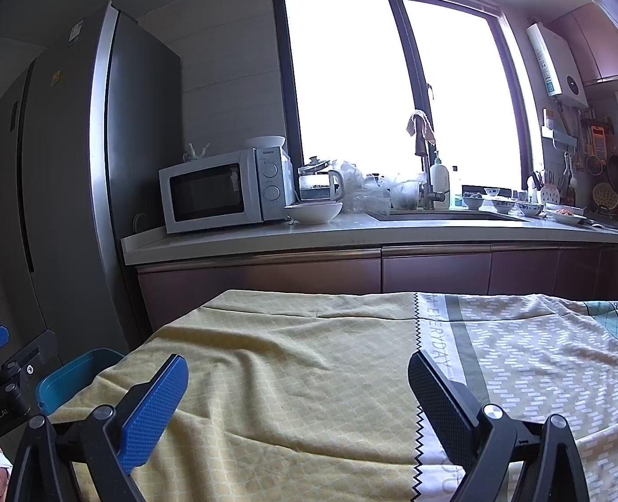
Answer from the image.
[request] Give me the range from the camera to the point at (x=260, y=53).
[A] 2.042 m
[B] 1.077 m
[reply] B
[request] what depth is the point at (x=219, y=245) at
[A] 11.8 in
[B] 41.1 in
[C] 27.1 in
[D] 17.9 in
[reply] C
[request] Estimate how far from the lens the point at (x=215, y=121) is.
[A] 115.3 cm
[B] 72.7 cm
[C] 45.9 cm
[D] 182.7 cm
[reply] A
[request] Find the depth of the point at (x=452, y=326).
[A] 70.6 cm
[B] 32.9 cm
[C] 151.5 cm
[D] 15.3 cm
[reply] B
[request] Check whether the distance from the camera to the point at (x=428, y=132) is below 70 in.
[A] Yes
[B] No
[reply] A
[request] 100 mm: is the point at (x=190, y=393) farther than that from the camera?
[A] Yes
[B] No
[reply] A
